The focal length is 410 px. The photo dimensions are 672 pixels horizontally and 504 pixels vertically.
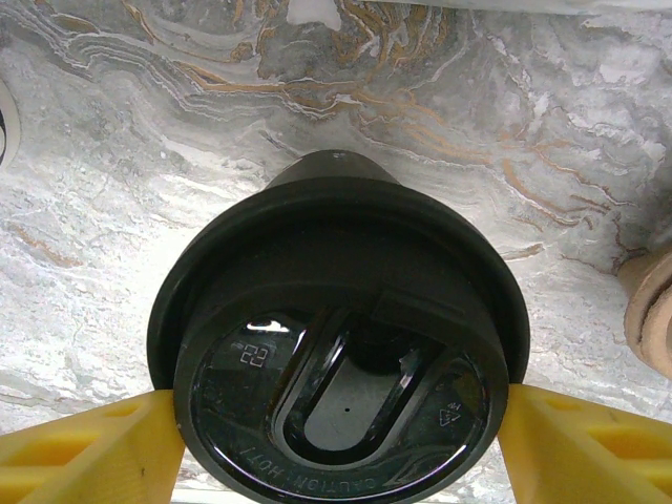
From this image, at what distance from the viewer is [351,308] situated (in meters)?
0.07

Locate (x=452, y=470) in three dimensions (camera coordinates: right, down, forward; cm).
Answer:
(2.6, 5.0, 9.4)

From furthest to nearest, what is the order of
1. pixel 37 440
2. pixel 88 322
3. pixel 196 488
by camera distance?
pixel 196 488
pixel 88 322
pixel 37 440

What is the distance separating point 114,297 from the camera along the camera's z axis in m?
0.21

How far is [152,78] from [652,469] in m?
0.19

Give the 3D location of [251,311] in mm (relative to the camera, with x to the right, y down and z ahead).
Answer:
(-15, 10, 72)

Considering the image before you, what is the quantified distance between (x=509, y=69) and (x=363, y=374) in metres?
0.15

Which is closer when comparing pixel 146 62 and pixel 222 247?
pixel 222 247

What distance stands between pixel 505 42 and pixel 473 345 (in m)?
0.14

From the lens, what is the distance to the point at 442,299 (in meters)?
0.07

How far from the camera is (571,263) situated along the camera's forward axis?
0.691 feet

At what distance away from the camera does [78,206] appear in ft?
0.62

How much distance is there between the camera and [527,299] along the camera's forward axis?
220mm

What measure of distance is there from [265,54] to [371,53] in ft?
0.14

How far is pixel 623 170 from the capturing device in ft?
0.62

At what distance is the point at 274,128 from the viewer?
7.03 inches

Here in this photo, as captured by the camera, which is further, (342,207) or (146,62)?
(146,62)
